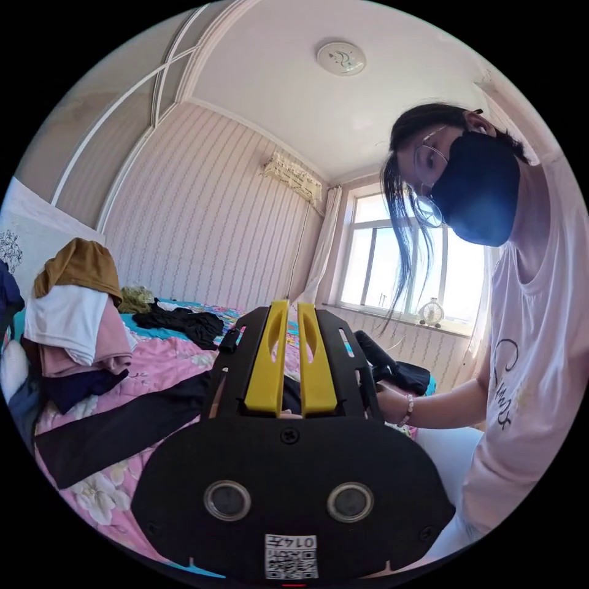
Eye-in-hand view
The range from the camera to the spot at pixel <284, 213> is 227.9 centimetres.
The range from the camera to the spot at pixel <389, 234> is 206.1 centimetres.
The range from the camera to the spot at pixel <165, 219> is 141.6 centimetres.
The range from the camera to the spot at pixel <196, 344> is 75.7 centimetres.
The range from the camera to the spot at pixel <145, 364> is 42.8 centimetres.
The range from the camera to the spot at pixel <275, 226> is 223.7 centimetres.
